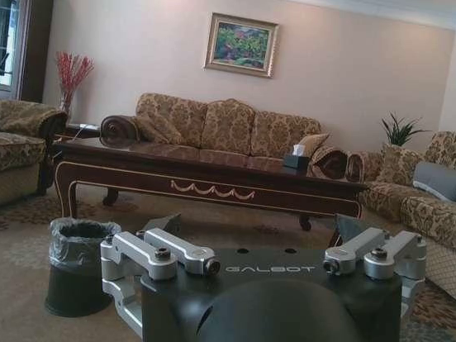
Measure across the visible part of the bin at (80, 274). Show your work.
Real span ≈ 34.5 cm
Opposite edges: (76, 317), (86, 220)
Apparent span = √((86 - 76)² + (317 - 220)²) = 98 px
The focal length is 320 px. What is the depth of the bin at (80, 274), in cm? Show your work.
Distance from the camera = focal length · real span / apparent span = 320 · 34.5 / 98 = 112.7 cm
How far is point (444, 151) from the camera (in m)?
2.61
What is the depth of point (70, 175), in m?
1.69
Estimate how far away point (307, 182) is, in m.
1.76
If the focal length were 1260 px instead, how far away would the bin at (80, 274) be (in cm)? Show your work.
Distance from the camera = focal length · real span / apparent span = 1260 · 34.5 / 98 = 443.6 cm
